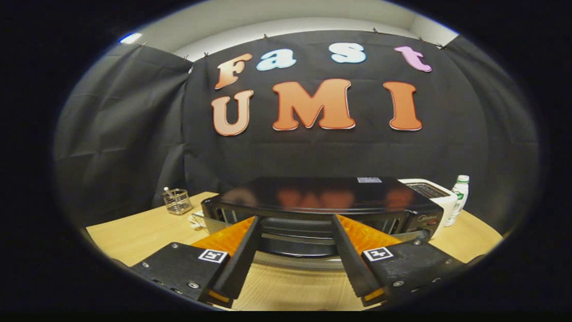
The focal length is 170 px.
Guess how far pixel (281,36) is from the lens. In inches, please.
27.9 in
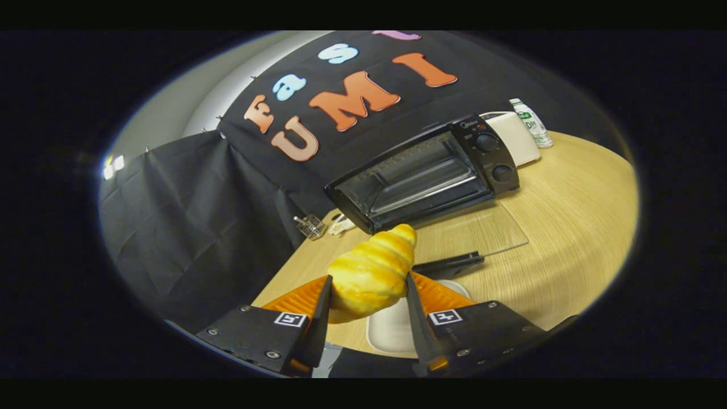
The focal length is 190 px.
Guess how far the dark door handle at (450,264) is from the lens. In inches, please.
8.9 in
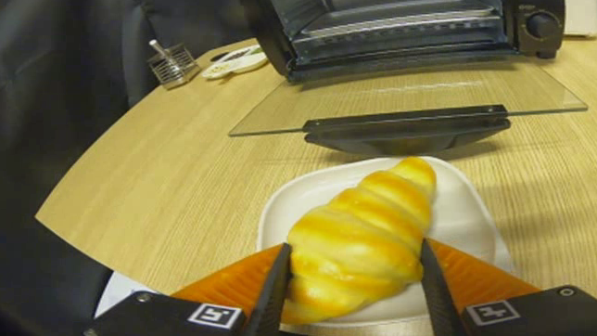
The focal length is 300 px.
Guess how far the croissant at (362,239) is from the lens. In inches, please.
5.2 in
